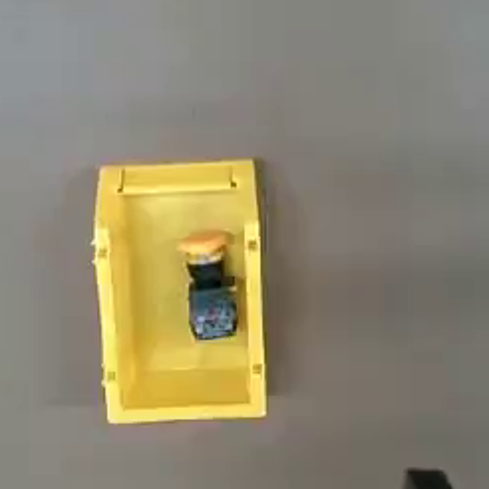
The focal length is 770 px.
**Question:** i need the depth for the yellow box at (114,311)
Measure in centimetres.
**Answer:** 54.7 centimetres

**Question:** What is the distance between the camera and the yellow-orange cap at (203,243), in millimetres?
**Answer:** 587 millimetres

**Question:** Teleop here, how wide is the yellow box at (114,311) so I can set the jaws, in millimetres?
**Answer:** 117 millimetres

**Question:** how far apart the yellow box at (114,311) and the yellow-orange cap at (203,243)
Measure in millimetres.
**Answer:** 88 millimetres

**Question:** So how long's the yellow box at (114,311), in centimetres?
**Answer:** 18.6 centimetres

